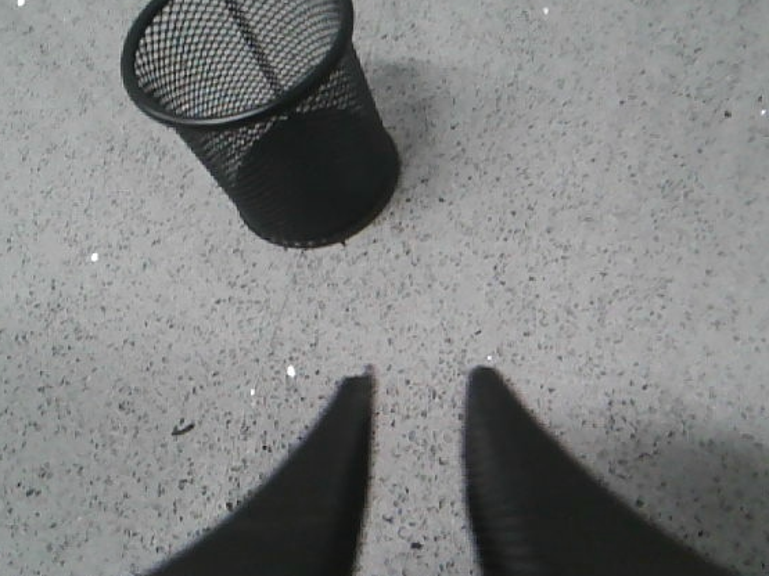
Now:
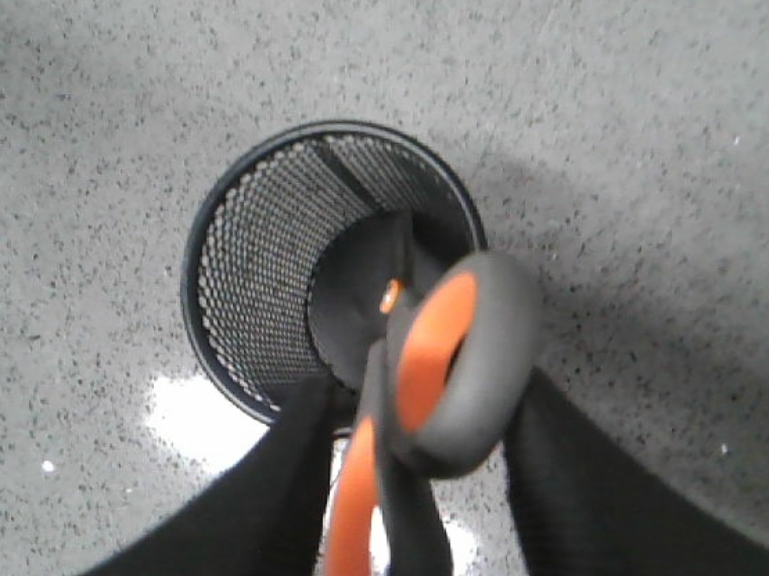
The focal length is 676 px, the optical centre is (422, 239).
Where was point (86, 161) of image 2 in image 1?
[37, 146]
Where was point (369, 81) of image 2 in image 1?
hidden
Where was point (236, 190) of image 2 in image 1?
[159, 13]
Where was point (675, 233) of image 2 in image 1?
[521, 73]
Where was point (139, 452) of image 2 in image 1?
[96, 344]
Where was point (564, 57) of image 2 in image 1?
out of view
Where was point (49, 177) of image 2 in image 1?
[4, 166]
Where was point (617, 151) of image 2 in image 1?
[465, 36]
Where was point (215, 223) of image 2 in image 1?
[145, 36]
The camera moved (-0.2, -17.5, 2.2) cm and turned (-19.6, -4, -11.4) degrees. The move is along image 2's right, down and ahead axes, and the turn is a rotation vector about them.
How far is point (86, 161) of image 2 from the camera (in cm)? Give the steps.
In image 1: (37, 146)
Lens distortion: small
Without the rotation = (37, 146) rotated by (19.6, 4, 11.4) degrees = (103, -183)
Shift in y = -183 - 161 = -344 px
Pixels from centre = -183 - 239 = -422 px
Depth = (focal length * move down - pixels from centre * move ahead) / shift = (676 * (-17.5) - (-422) * 2.2) / (-344) = (-11830 - (-928.4)) / (-344) = -10901.6 / (-344) = 31.7 cm
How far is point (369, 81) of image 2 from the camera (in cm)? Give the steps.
In image 1: hidden, so can't triangulate
Estimated depth ≈ 30.3 cm
